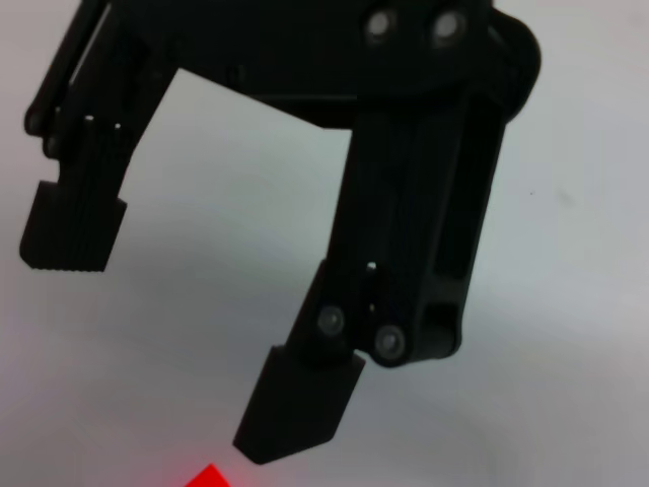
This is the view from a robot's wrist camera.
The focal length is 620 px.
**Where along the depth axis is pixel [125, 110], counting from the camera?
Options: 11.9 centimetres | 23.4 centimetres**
11.9 centimetres

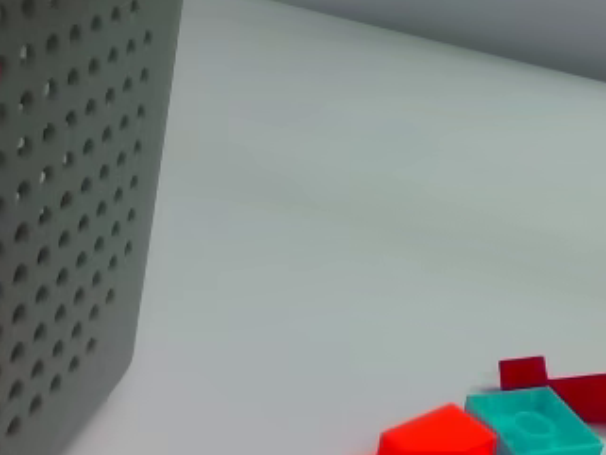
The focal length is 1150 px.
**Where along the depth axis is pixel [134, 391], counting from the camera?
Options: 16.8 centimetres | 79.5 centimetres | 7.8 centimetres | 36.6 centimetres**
36.6 centimetres

